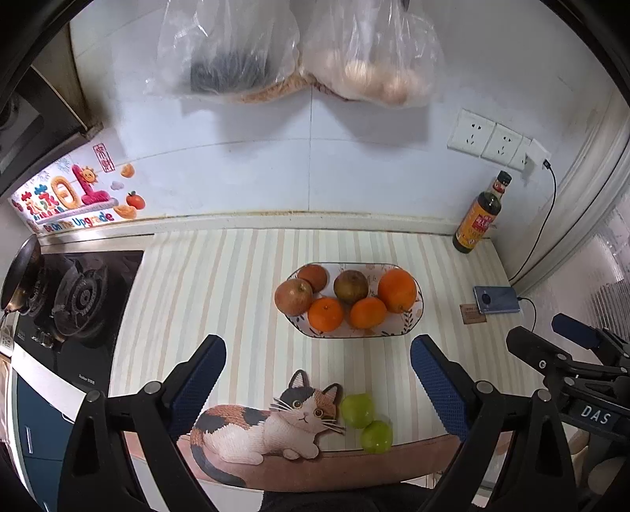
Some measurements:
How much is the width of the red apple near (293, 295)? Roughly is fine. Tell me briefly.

7 centimetres wide.

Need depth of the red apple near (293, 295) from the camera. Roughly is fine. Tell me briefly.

About 39 centimetres from the camera.

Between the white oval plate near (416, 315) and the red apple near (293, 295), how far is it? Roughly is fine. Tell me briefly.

Roughly 24 centimetres in a straight line.

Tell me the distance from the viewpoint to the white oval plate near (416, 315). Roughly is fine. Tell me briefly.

Estimated at 44 centimetres.

